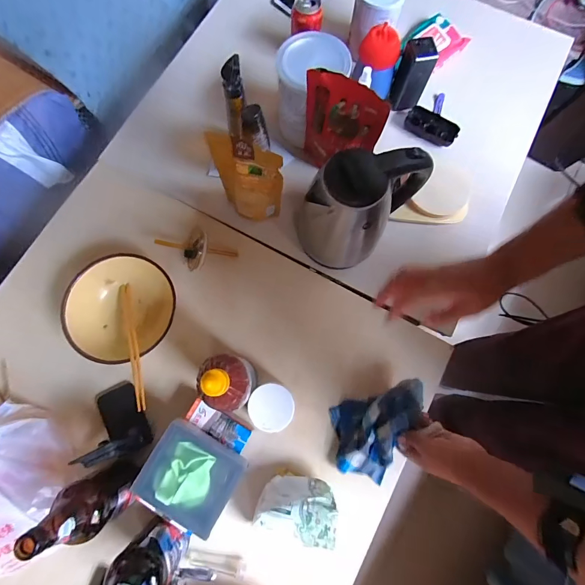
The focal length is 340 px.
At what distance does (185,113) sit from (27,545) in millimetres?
797

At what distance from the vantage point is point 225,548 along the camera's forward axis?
21.55 inches

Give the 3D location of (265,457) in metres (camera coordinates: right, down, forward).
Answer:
(-0.046, 0.278, 0.574)

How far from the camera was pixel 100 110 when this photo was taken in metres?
1.010

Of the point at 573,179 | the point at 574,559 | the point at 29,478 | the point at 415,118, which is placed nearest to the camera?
the point at 574,559

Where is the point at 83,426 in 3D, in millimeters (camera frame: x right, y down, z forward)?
(-354, 228, 577)

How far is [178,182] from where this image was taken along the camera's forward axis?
0.710 meters

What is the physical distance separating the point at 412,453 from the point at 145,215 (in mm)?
657

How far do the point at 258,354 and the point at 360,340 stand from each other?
7.49 inches

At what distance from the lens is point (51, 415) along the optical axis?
1.878 feet

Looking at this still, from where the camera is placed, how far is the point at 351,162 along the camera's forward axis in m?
0.489

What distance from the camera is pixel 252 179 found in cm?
57.9

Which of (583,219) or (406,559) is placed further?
(406,559)

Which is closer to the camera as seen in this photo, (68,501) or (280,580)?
(68,501)

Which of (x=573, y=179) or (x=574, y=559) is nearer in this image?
(x=574, y=559)

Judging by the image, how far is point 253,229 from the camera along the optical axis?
0.668 m

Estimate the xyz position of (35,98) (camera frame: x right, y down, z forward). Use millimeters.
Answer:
(-658, -498, 871)

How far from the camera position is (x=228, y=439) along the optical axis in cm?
53.5

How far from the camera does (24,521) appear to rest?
50.2 centimetres

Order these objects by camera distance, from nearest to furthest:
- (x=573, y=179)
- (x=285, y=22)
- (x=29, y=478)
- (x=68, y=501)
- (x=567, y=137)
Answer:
(x=68, y=501) → (x=29, y=478) → (x=285, y=22) → (x=567, y=137) → (x=573, y=179)

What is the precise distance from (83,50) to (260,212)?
29.59 inches

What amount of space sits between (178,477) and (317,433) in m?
0.230

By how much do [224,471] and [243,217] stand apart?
1.463 feet
